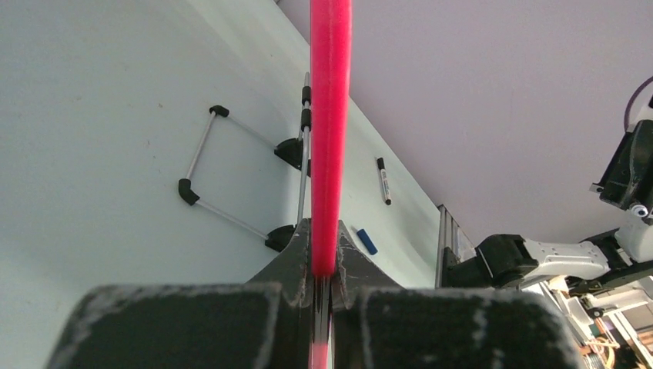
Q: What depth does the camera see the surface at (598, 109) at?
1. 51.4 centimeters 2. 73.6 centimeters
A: 2
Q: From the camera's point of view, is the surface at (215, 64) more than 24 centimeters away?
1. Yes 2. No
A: 1
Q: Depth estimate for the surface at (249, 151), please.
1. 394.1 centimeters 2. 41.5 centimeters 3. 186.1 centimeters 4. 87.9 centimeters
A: 2
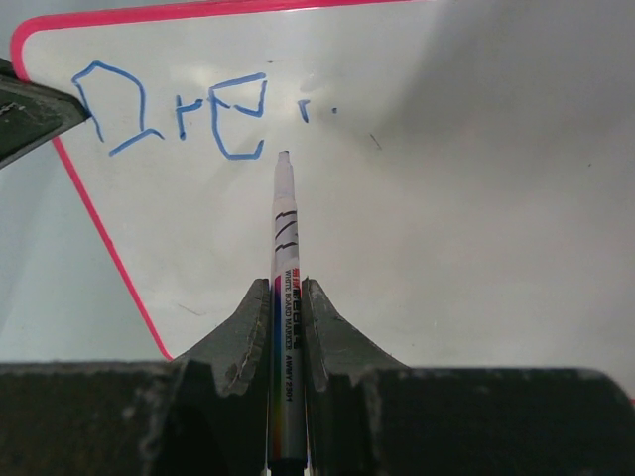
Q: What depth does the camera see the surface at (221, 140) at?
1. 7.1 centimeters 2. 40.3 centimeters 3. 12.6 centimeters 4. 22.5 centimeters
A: 4
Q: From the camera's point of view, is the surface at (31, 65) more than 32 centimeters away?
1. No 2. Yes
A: 1
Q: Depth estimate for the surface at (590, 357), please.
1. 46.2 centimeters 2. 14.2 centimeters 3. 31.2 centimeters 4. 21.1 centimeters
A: 3
